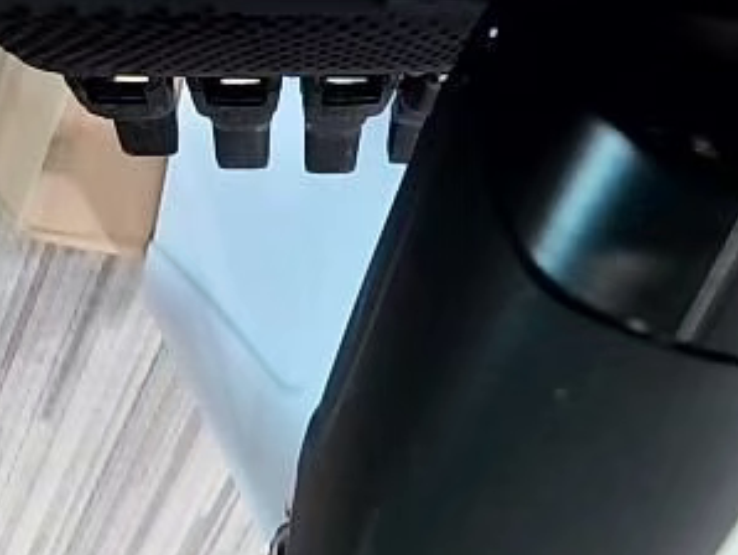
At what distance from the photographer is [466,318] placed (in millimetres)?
61

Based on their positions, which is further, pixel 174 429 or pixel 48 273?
pixel 174 429

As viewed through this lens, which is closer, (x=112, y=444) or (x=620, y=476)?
(x=620, y=476)

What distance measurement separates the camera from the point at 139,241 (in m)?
0.554

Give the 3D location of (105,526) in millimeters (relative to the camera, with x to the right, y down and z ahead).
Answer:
(-357, 338, 1012)

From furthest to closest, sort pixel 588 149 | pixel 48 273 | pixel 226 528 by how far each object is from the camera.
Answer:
pixel 226 528 → pixel 48 273 → pixel 588 149

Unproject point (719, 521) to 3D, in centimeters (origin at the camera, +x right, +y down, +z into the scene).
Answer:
(3.0, 2.1, 7.0)

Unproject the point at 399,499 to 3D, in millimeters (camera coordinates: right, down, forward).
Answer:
(3, 20, 70)

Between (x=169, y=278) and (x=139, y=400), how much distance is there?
0.439m

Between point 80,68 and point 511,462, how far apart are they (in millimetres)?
74

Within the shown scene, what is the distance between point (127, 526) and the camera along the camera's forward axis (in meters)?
1.039

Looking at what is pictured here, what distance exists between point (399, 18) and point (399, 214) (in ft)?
0.062

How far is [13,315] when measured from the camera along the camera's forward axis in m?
0.743

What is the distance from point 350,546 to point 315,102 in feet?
0.315

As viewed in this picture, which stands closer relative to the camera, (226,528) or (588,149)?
(588,149)

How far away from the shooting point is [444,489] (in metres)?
0.068

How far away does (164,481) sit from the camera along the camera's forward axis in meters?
1.035

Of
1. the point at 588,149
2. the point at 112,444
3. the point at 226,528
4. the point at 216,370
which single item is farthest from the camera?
the point at 226,528

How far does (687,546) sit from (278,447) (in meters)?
0.363

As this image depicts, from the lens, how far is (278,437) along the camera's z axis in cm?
41.8

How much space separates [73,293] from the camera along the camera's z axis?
0.773m

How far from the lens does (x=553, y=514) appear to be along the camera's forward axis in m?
0.066

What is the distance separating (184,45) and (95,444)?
3.007 feet
